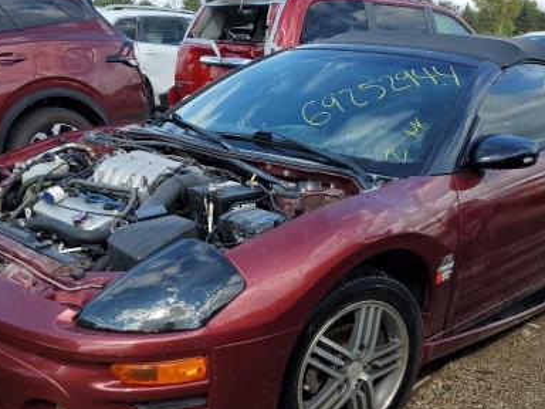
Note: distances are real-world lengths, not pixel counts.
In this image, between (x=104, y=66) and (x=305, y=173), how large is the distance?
3747mm

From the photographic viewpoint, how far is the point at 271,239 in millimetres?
2414

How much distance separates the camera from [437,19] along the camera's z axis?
833 centimetres

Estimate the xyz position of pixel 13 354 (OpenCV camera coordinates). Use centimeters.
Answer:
(-76, 44, 223)

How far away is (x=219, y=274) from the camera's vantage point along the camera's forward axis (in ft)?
7.44

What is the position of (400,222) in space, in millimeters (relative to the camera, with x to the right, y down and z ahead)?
(458, 64, 2712)

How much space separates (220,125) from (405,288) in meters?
1.30

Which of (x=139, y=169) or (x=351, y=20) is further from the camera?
(x=351, y=20)

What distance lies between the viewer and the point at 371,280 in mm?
2612

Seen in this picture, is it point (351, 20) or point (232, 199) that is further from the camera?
point (351, 20)

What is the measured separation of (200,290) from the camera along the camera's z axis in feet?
7.29

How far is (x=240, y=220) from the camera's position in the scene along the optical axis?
2.62 m

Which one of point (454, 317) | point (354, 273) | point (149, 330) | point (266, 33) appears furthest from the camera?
point (266, 33)

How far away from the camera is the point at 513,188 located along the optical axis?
3.22m

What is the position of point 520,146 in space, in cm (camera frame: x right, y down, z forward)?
(96, -22, 296)

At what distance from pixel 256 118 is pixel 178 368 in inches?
64.2

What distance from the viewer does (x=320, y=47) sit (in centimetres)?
395

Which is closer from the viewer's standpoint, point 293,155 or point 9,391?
point 9,391

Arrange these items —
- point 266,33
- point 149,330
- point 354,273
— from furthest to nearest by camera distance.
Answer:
1. point 266,33
2. point 354,273
3. point 149,330

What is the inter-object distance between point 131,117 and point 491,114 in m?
3.86

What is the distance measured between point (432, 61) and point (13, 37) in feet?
12.1

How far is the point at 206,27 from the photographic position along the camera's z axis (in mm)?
7808

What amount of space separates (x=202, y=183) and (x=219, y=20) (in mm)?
5080
